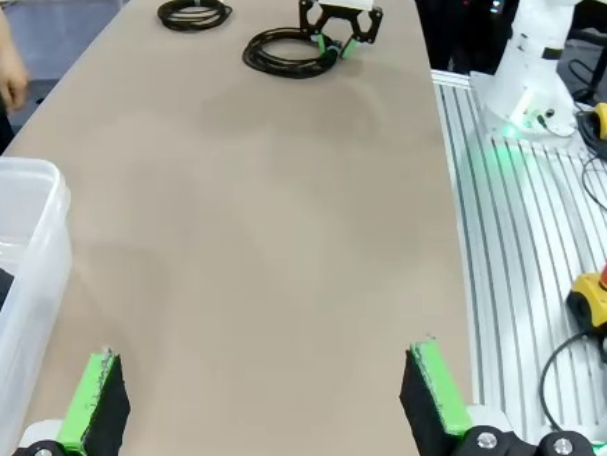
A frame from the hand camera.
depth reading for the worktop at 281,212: 56.5 cm
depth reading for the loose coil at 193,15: 88.6 cm
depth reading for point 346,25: 90.0 cm
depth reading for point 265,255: 52.2 cm
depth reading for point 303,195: 58.6 cm
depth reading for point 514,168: 89.3 cm
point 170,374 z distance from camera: 42.2 cm
